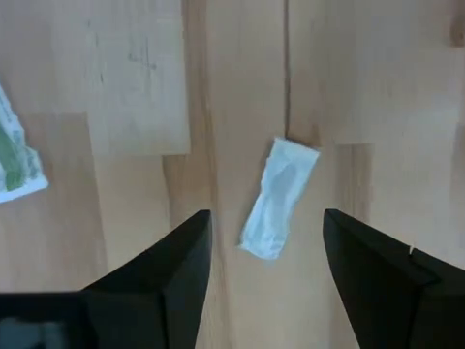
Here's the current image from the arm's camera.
Along the tool axis, the white packet at column 278, row 197 sits beyond the tool tip by 4.4 centimeters.
The off-center distance of the white packet at column 278, row 197 from the gripper centerline is 0.5 centimeters to the right.
